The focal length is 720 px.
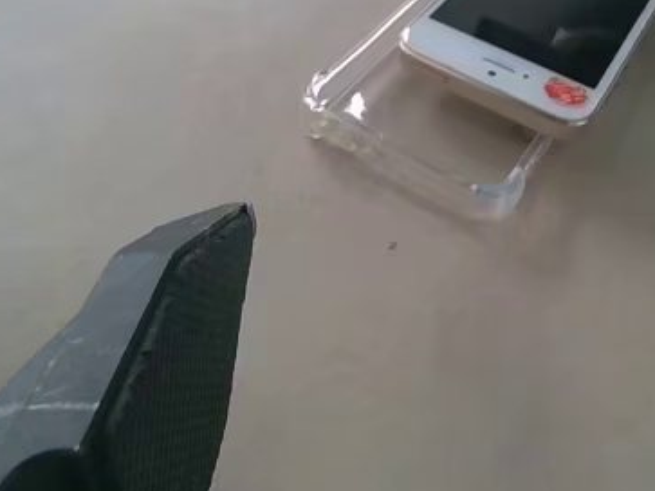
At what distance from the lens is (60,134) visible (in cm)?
17.5

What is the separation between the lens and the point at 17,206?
160mm

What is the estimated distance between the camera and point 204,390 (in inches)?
3.32

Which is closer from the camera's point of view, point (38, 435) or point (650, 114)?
point (38, 435)

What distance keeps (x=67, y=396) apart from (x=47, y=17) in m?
0.165

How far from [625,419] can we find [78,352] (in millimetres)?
105

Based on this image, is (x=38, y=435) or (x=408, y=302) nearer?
(x=38, y=435)

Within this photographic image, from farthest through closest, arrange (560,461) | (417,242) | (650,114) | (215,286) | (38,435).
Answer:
(650,114) > (417,242) > (560,461) > (215,286) > (38,435)

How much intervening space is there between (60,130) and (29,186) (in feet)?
0.060

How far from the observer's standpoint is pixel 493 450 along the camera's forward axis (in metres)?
0.130

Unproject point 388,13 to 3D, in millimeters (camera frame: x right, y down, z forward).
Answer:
(19, -71, 213)

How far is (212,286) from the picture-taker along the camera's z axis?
3.44 inches

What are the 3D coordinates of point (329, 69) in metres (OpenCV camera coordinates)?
(0.001, -0.049, 0.195)

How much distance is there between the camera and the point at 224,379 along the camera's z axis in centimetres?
9.3

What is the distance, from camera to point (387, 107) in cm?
18.8

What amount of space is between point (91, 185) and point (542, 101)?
10.7 cm

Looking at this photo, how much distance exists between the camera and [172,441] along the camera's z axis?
0.075 metres

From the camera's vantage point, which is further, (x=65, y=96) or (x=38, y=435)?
(x=65, y=96)

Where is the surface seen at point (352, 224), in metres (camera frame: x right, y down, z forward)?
(0.006, -0.005, 0.163)

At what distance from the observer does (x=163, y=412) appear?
0.072m

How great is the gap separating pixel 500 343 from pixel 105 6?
0.145 metres

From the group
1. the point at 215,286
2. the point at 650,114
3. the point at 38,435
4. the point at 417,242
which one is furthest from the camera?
the point at 650,114

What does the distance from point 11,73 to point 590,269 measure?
15.0cm
